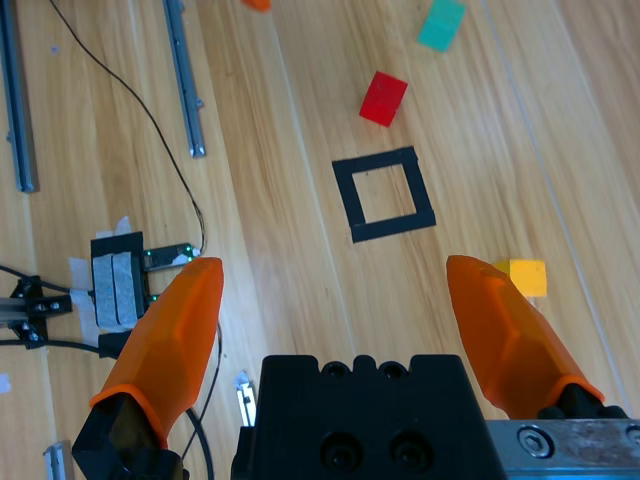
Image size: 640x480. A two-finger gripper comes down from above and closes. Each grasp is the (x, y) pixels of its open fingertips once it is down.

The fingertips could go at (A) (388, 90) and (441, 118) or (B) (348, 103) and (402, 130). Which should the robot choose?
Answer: B

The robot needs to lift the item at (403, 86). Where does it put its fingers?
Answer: [[357, 95], [403, 114]]

